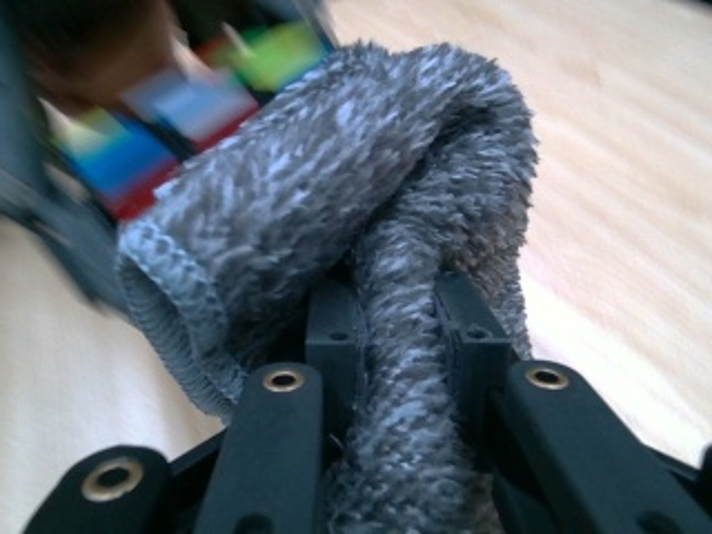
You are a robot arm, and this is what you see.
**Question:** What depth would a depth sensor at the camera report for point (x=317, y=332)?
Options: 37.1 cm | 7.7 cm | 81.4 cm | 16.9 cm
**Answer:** 7.7 cm

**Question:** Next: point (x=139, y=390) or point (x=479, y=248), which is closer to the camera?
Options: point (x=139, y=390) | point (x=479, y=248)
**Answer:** point (x=479, y=248)

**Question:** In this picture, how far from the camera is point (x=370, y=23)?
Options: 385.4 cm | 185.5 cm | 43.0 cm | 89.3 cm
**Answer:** 43.0 cm

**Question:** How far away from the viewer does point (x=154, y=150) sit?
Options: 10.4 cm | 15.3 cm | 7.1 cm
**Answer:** 10.4 cm

